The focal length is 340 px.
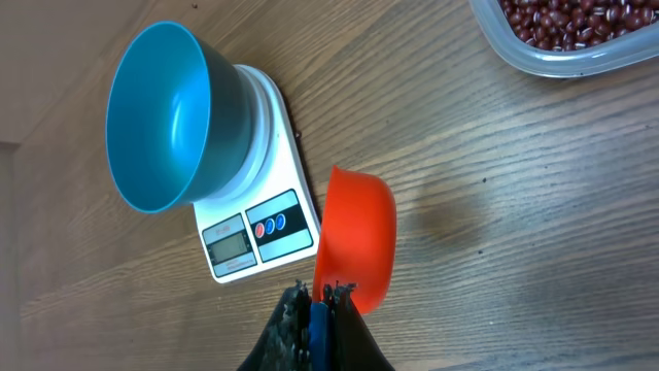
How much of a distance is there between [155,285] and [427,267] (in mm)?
380

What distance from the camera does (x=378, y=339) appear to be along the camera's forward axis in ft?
0.908

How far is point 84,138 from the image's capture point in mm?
604

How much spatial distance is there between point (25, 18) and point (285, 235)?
20.93 inches

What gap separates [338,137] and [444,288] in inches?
6.08

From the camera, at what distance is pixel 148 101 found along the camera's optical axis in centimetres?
35.0

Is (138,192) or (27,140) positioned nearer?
(138,192)

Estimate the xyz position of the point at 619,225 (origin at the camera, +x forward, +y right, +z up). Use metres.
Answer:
(0.197, 0.174, -0.024)

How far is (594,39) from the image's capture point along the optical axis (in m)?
0.170

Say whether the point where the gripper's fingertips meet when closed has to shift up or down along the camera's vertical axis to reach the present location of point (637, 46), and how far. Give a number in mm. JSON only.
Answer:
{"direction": "up", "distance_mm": 94}

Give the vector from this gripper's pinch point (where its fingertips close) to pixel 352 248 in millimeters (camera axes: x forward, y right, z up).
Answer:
(34, 10, 10)

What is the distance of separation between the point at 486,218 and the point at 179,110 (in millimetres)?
319

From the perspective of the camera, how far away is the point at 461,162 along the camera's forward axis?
0.247 meters

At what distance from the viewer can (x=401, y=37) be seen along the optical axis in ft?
0.911

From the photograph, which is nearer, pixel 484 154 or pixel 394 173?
pixel 484 154

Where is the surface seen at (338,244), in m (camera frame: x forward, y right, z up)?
(0.128, 0.004, -0.023)

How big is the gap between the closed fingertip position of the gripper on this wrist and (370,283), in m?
0.041

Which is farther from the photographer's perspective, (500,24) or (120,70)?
(120,70)

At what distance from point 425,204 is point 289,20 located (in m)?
0.235

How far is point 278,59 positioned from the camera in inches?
13.85

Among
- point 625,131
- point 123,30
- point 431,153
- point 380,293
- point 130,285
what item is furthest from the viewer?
point 123,30

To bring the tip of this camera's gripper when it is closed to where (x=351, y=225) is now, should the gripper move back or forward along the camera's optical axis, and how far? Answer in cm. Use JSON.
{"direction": "forward", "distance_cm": 3.6}

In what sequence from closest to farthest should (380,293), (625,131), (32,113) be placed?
(380,293)
(625,131)
(32,113)

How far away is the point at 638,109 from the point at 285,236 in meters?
0.268

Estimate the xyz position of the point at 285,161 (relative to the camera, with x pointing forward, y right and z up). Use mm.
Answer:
(311, -38, 21)

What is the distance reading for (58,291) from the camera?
638 millimetres

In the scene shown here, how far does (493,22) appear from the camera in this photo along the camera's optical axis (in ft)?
0.567
